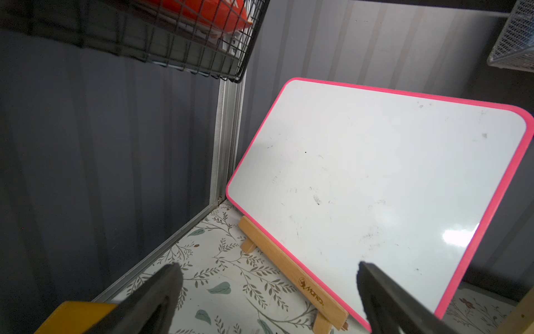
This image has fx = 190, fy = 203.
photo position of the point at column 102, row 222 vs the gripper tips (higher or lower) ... higher
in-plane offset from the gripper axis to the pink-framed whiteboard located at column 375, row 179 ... 14.6 cm to the right / 4.0 cm down
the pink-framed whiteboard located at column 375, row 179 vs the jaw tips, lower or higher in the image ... higher
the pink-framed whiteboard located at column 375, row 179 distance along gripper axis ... 15.4 cm
